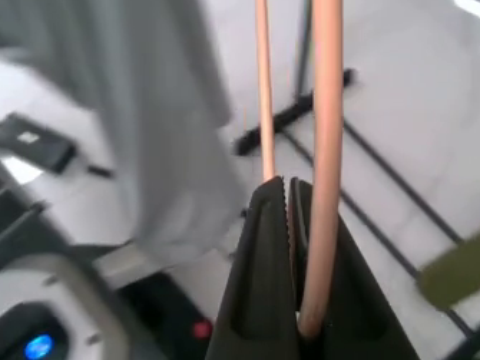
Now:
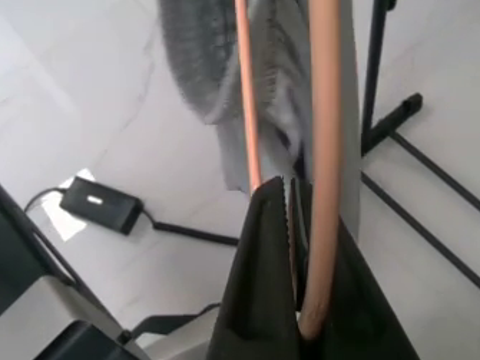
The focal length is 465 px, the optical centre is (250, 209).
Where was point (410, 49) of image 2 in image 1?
[348, 28]
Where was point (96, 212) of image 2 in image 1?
[29, 149]
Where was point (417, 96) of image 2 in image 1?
[351, 71]
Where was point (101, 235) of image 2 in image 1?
[32, 172]
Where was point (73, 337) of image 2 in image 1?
out of view
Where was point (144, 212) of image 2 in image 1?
[78, 155]
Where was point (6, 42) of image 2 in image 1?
out of view
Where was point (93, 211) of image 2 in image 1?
[26, 148]
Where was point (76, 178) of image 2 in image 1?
[11, 115]
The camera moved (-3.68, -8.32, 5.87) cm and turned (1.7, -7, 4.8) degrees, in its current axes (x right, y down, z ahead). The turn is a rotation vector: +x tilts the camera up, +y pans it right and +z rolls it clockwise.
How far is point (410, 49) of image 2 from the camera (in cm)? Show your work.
Match in image 1: (348, 28)
Lens distortion: small
With the camera's turn undone = (348, 28) rotated by (-1.7, 7, -4.8) degrees = (392, 28)
Shift in y = 28 - 49 = -21 px
Pixels from centre = 28 - 209 = -181 px
Depth = (focal length × move down - pixels from centre × move ahead) / shift = (465 × (-8.32) - (-181) × 5.87) / (-21) = (-3868.8 - (-1062.47)) / (-21) = -2806.33 / (-21) = 133.6 cm
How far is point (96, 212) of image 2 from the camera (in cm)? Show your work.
Match in image 1: (29, 149)
Lens distortion: small
With the camera's turn undone = (29, 149) rotated by (-1.7, 7, -4.8) degrees = (92, 181)
Shift in y = 181 - 212 = -31 px
Pixels from centre = 181 - 209 = -28 px
Depth = (focal length × move down - pixels from centre × move ahead) / shift = (465 × (-8.32) - (-28) × 5.87) / (-31) = (-3868.8 - (-164.36)) / (-31) = -3704.44 / (-31) = 119.5 cm
